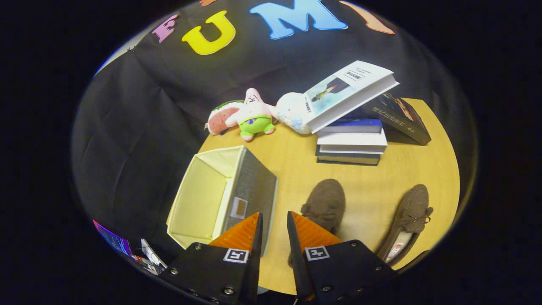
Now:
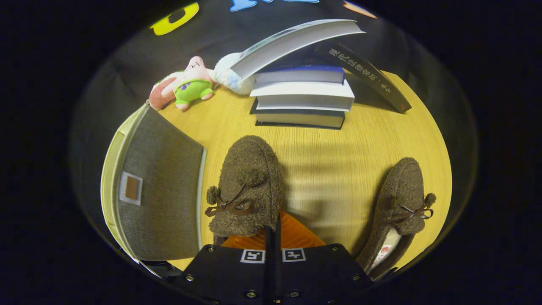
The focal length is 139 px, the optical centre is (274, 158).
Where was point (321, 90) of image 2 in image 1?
[365, 140]
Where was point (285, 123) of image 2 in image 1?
[339, 161]
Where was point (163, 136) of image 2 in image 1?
[256, 170]
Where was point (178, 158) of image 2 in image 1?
[264, 185]
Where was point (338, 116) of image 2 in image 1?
[376, 157]
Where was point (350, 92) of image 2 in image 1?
[385, 140]
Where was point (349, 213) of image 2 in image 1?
[377, 222]
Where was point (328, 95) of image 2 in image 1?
[369, 144]
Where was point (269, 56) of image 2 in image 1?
[332, 116]
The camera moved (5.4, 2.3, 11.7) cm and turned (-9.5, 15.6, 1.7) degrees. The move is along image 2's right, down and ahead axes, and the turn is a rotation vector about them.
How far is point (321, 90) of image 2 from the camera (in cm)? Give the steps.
Same point in image 1: (365, 140)
Lens distortion: too large to triangulate
Depth ~ 18.6 cm
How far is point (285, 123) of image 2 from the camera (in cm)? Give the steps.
Same point in image 1: (339, 161)
Lens distortion: too large to triangulate
Depth ~ 26.1 cm
